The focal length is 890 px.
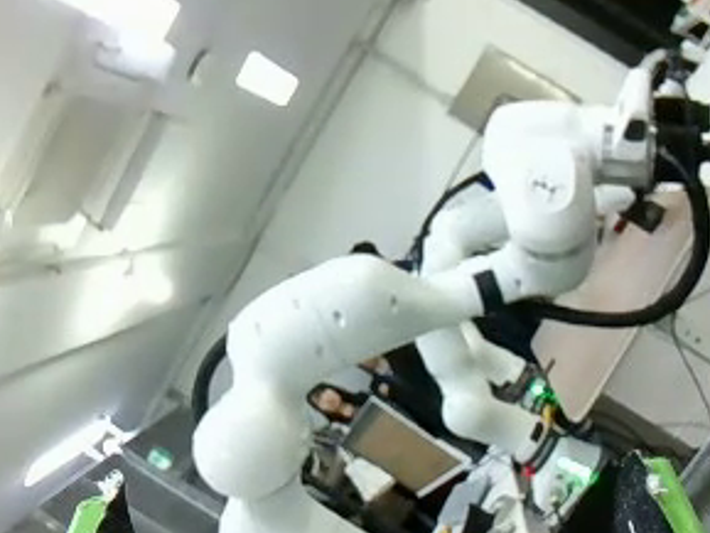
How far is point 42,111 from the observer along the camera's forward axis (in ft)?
9.065

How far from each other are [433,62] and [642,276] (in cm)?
396.3

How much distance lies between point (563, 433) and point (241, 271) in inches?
164.03

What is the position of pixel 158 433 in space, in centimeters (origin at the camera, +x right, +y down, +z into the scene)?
(-132.5, 112.4, 590.1)

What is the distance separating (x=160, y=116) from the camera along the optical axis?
3.624 meters

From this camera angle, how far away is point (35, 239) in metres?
3.211

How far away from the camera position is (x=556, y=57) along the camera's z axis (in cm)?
577.1

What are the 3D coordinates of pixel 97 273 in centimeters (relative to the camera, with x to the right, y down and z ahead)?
(-115.4, 3.0, 391.8)

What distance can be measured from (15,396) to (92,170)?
3.794 feet

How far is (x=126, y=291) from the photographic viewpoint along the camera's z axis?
14.373 feet

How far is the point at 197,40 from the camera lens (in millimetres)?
3587

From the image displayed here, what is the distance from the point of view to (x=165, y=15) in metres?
3.202

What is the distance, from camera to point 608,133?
869mm

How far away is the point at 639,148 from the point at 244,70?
3559 mm

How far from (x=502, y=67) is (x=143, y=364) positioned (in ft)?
9.801

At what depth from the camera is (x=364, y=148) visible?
589.9 centimetres

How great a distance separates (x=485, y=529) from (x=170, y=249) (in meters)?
2.839

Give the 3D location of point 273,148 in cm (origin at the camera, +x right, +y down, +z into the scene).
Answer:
(-49.1, -71.8, 542.1)
